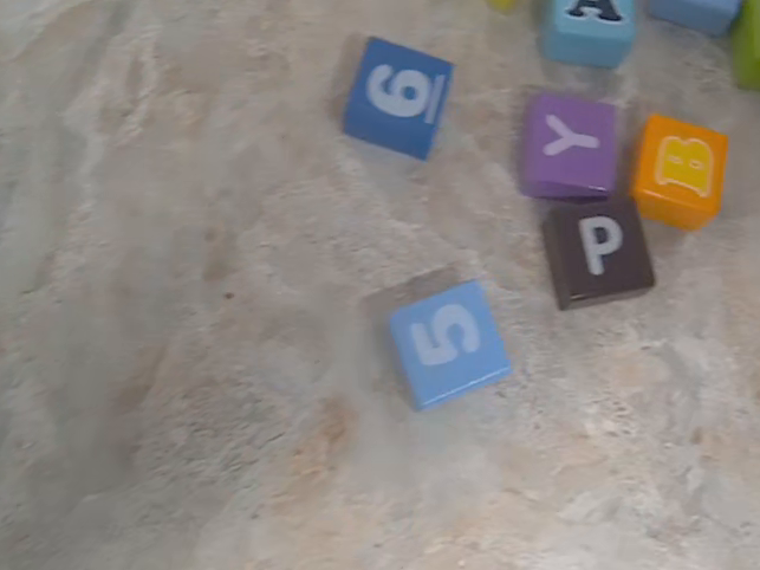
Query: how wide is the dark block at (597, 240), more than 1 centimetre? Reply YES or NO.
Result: YES.
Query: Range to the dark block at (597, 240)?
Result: About 0.254 metres.
